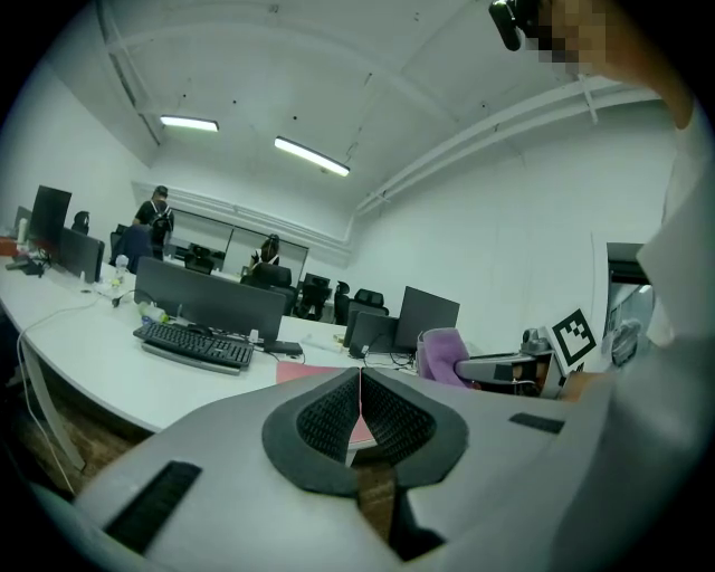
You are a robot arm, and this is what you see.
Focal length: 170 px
Measured from the camera, the spot at (361, 235) is 394 centimetres away.
Seen from the camera, the spot at (381, 440) lies at a depth of 8 centimetres.
The spot at (484, 334) has a depth from the camera of 118 centimetres.
The spot at (352, 182) lies at roughly 318 centimetres from the camera.
Between the spot at (491, 151) and the spot at (466, 143), the distance is 33 centimetres.
Comparing the spot at (505, 245) with the spot at (466, 143), the nearer to the camera is the spot at (505, 245).
The straight-line distance between the spot at (484, 334) and the spot at (381, 440) is 152 centimetres.
From the viewpoint of this photo, the spot at (491, 151) is 134 centimetres away.
